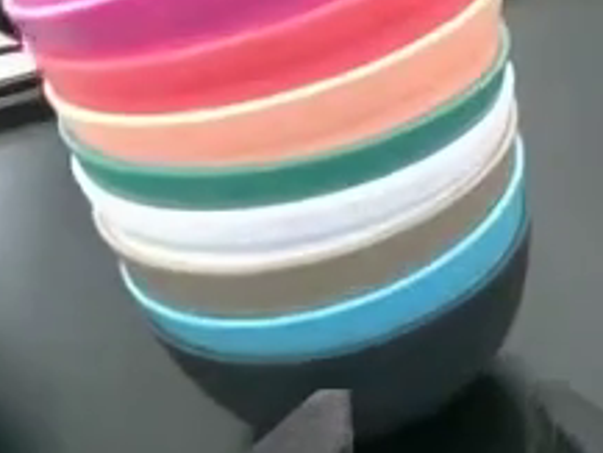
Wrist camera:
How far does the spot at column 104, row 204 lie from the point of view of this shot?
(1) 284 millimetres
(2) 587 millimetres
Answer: (1) 284 millimetres
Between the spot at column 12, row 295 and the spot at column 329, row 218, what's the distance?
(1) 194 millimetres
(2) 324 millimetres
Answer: (2) 324 millimetres
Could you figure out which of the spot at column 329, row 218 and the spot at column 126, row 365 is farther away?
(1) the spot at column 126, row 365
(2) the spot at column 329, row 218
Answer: (1) the spot at column 126, row 365
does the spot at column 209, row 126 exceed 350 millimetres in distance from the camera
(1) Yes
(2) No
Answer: (2) No
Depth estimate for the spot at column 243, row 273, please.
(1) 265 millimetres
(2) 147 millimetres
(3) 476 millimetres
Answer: (1) 265 millimetres
